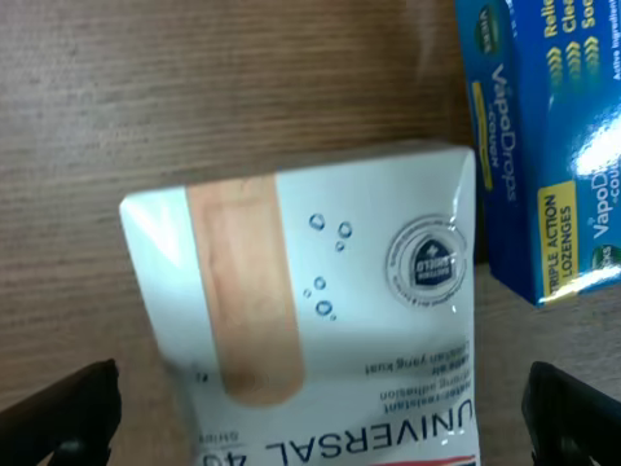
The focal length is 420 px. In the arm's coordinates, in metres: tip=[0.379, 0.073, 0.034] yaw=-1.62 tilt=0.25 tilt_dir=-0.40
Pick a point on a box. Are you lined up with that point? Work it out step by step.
Box: at (603, 75)
Going straight down, the gripper lands at: (319, 371)
Gap right in the picture ≈ 0.070 m
Gap up in the picture ≈ 0.071 m
Picture right, in the arm's axes = (cos(yaw), sin(yaw)) = (cos(-1.62), sin(-1.62)) = (-0.049, -0.999)
Picture up, in the arm's axes = (-sin(yaw), cos(yaw)) = (0.999, -0.049)
Move = gap right · picture right + gap up · picture up = 0.070 · (-0.049, -0.999) + 0.071 · (0.999, -0.049) = (0.067, -0.073) m
Goal = tip + move = (0.379, 0.073) + (0.067, -0.073) = (0.446, 0.000) m
Distance to move = √(0.067² + (-0.073)²) = 0.099 m
Lined up (within 0.02 m)? 0.099 ≥ 0.02, so no
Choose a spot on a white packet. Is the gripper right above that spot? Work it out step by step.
White packet: at (304, 264)
Going straight down, the gripper lands at: (319, 371)
Gap right in the picture ≈ -0.003 m
Gap up in the picture ≈ 0.027 m
Picture right, in the arm's axes = (cos(yaw), sin(yaw)) = (cos(-1.62), sin(-1.62)) = (-0.049, -0.999)
Picture up, in the arm's axes = (-sin(yaw), cos(yaw)) = (0.999, -0.049)
Move = gap right · picture right + gap up · picture up = -0.003 · (-0.049, -0.999) + 0.027 · (0.999, -0.049) = (0.027, 0.002) m
Goal = tip + move = (0.379, 0.073) + (0.027, 0.002) = (0.406, 0.075) m
Distance to move = √(0.027² + 0.002²) = 0.027 m
Lined up (within 0.02 m)? 0.027 ≥ 0.02, so no
